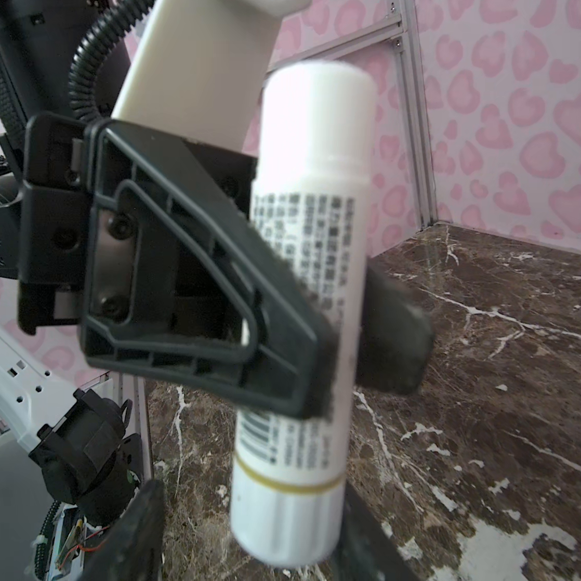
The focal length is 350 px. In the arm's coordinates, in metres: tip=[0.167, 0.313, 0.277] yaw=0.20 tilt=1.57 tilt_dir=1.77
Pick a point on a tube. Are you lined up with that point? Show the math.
Tube: at (309, 216)
Spot straight below the gripper: (239, 470)
Offset right in the picture ~ 0.035 m
Offset up in the picture ~ 0.000 m
Picture right, in the arm's axes = (cos(yaw), sin(yaw)) = (cos(0.20), sin(0.20)) = (0.980, 0.199)
Picture up, in the arm's axes = (-sin(yaw), cos(yaw)) = (-0.199, 0.980)
Move = offset right * picture right + offset up * picture up = 0.035 * (0.980, 0.199) + 0.000 * (-0.199, 0.980) = (0.034, 0.007) m
New position = tip + move = (0.167, 0.313) + (0.034, 0.007) = (0.201, 0.320) m
Distance to move = sqrt(0.034**2 + 0.007**2) = 0.035 m
Lined up (within 0.02 m)? 0.035 >= 0.02, so no
